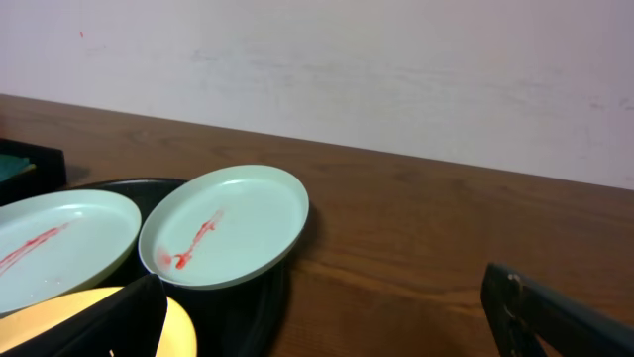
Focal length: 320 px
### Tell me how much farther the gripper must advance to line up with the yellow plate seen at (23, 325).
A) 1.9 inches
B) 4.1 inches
B

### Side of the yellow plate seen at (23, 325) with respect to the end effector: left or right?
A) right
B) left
B

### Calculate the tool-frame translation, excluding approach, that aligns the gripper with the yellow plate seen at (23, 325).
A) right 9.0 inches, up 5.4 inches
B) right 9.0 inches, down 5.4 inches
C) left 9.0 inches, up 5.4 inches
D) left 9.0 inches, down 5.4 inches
D

